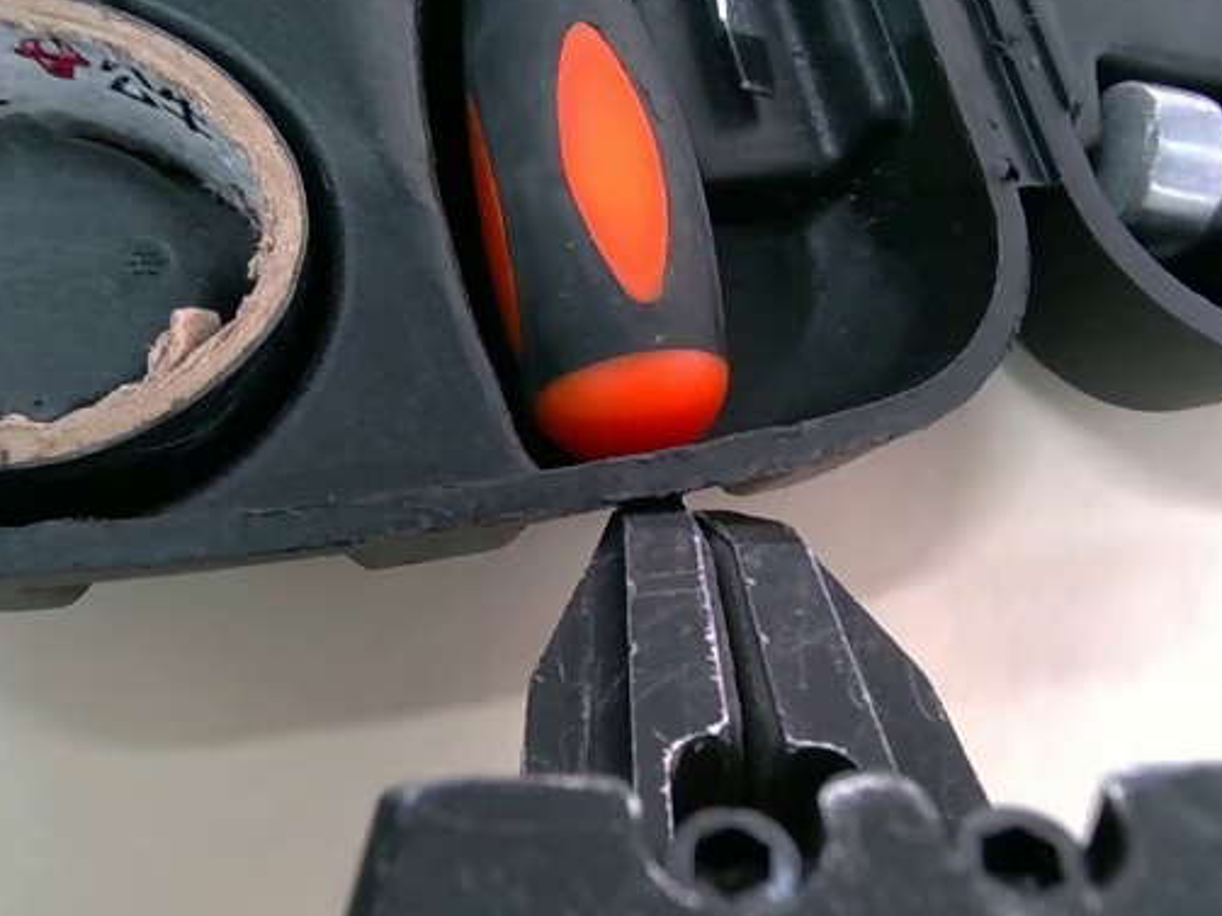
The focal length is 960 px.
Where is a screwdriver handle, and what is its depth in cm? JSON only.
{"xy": [591, 198], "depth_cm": 10.0}
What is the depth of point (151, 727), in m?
0.11
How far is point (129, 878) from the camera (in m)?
0.10
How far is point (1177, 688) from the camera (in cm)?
13.3
